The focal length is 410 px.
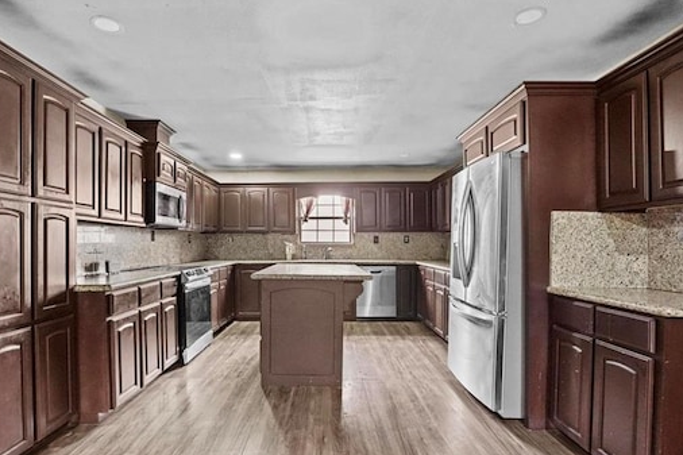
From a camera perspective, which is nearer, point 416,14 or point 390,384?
point 416,14

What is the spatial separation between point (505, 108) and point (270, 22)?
70.4 inches

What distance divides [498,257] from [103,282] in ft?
8.95

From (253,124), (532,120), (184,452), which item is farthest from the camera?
(253,124)

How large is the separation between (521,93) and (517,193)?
673mm

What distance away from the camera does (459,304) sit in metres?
3.46

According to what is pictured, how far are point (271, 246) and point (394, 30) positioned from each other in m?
4.97

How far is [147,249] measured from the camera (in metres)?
4.68

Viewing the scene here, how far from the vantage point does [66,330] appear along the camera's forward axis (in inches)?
101

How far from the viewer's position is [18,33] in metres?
2.43

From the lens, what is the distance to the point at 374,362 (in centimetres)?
422

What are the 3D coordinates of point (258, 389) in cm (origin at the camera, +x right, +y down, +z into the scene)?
(-69, 135, 338)

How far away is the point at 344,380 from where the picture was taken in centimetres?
366

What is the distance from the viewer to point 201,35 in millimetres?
2542

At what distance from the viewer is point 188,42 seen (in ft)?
8.60

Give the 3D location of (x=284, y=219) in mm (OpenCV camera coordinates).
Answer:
(-957, -126, 6798)

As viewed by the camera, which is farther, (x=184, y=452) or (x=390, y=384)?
(x=390, y=384)

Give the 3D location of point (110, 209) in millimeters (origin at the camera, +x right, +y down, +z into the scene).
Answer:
(-1920, -142, 3351)

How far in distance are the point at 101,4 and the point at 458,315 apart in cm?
321

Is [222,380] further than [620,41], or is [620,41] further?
[222,380]

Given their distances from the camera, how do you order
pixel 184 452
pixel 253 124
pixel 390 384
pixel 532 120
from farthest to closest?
pixel 253 124 > pixel 390 384 > pixel 532 120 > pixel 184 452

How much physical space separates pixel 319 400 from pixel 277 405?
33cm

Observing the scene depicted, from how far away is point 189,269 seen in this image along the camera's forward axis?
426 cm
